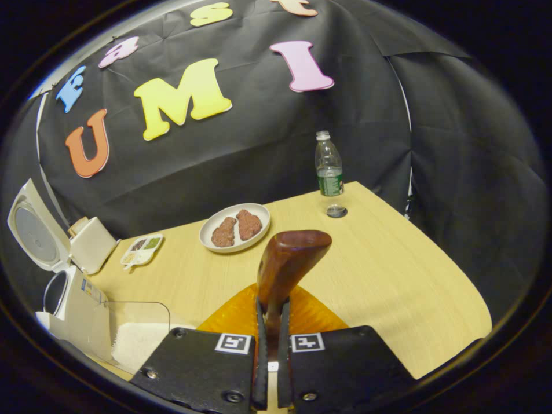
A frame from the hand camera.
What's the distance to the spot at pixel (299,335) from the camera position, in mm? 63 millimeters
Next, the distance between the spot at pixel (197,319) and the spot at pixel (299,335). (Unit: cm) 28.3 centimeters
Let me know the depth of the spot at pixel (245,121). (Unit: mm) 581 millimeters
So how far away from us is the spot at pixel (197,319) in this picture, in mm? 247 millimeters
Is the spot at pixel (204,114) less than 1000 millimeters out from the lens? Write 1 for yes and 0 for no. 1
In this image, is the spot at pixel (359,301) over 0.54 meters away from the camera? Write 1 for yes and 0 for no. 0
